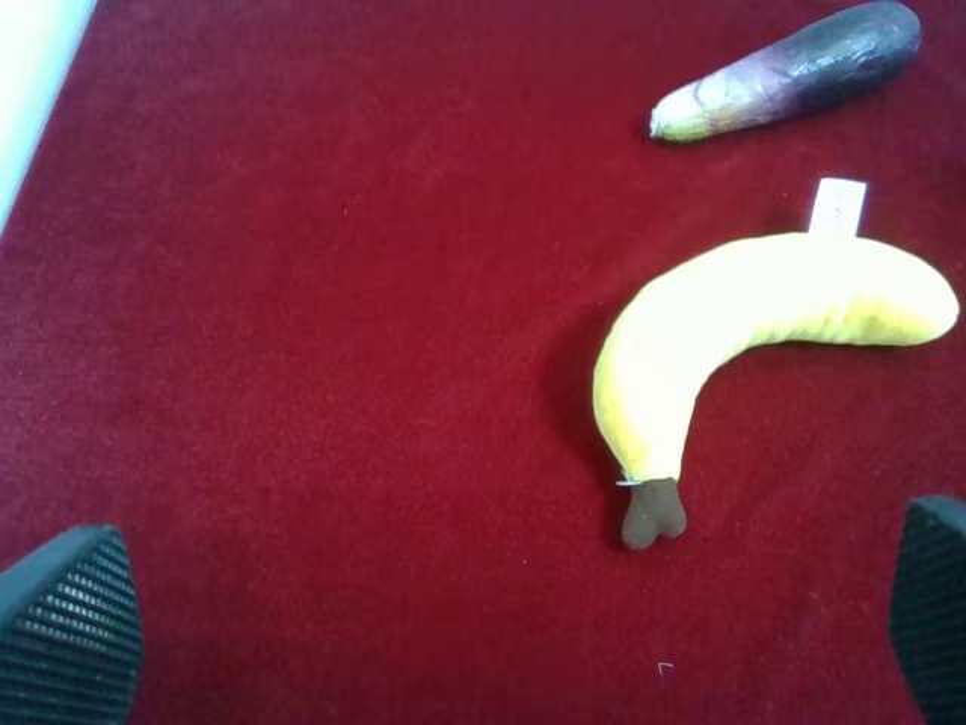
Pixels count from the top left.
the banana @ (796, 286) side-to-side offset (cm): right 13
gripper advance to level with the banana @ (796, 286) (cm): 27
